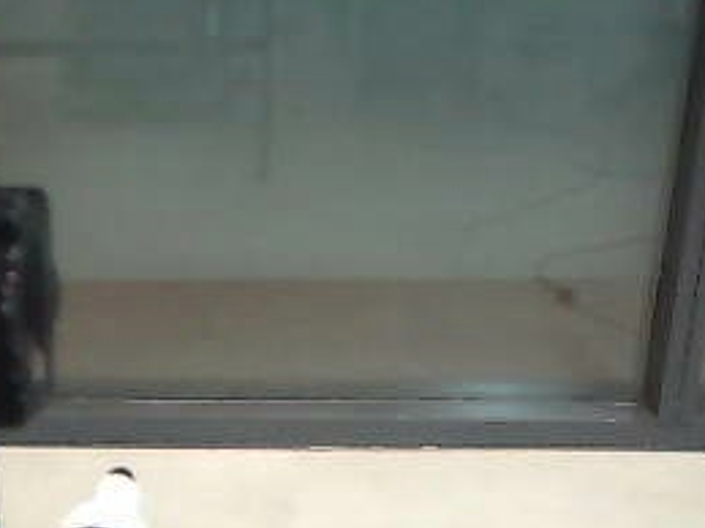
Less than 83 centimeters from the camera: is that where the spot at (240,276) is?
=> nope
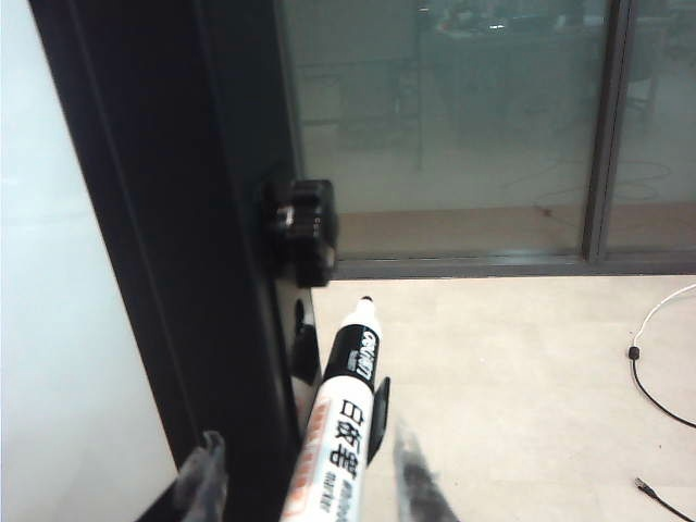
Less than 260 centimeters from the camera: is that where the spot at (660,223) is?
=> yep
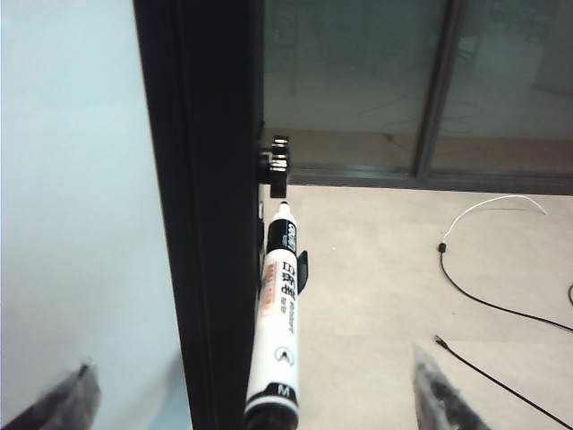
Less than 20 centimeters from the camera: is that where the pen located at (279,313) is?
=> yep
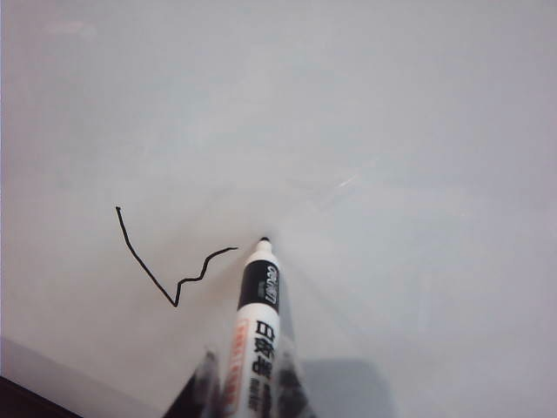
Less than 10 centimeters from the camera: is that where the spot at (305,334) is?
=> nope
